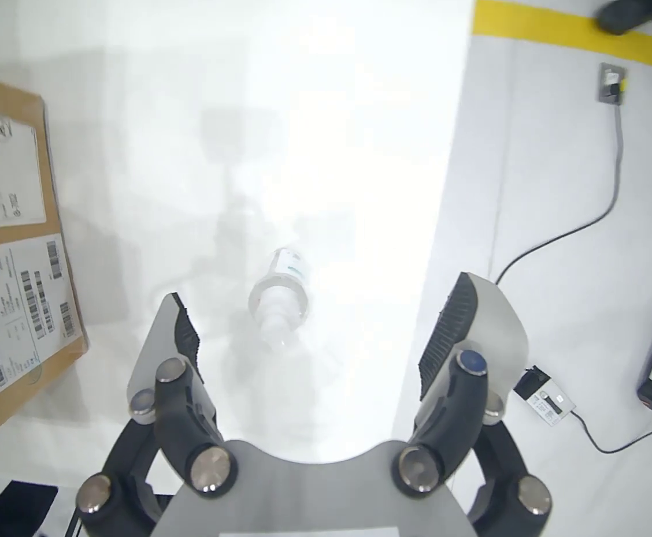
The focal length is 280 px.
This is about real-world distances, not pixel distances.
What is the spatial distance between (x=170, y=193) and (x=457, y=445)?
0.854ft

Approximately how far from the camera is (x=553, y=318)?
966 mm

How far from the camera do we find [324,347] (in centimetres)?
29.2

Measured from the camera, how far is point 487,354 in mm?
78

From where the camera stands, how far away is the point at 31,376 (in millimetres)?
211

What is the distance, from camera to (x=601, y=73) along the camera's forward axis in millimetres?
766

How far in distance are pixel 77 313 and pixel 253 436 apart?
8.92 inches

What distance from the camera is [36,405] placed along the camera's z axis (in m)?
0.291

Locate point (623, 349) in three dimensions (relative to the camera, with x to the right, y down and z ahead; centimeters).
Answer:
(121.3, 33.5, 104.7)

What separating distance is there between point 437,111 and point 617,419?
1747mm

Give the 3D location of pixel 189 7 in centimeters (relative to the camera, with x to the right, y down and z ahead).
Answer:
(-10.6, -20.0, 19.9)

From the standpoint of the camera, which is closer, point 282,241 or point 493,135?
point 282,241

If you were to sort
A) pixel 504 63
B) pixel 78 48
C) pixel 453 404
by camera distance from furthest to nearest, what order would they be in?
1. pixel 504 63
2. pixel 78 48
3. pixel 453 404

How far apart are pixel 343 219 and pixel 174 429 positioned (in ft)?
0.689

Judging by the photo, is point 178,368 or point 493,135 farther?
point 493,135

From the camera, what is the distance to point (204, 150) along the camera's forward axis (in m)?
0.229

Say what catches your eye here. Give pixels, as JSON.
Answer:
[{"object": "clear bottle", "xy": [282, 301]}]

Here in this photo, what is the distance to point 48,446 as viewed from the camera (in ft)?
1.014
